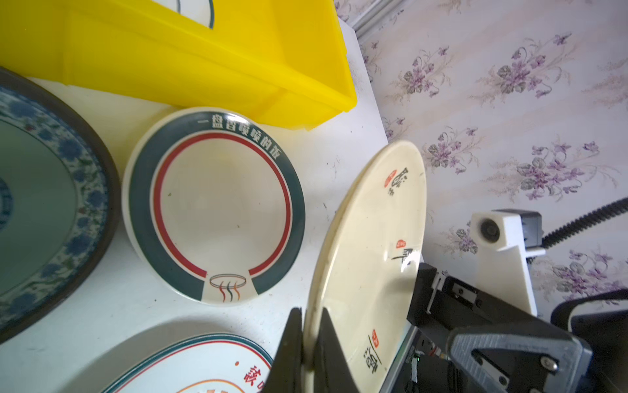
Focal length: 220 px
what is distance of pixel [52, 350] to the camera
Report lengths in millimeters. Roughly is fine. Just the number. Answer: 128
Pixel [417, 224]: more than 400 mm from the lens or not? Reply YES or NO. Answer: NO.
Along the viewing direction, how far away is pixel [203, 252] in millimeters? Roughly is fine. Just the number. Answer: 193
If you measured from the camera, how much farther would pixel [470, 257] be than pixel [560, 68] in millimeters? Roughly is fine. Just the number. Answer: 152
Estimate depth: pixel [532, 47]. Report lengths in millimeters. Roughly is fine. Just the number. Answer: 480
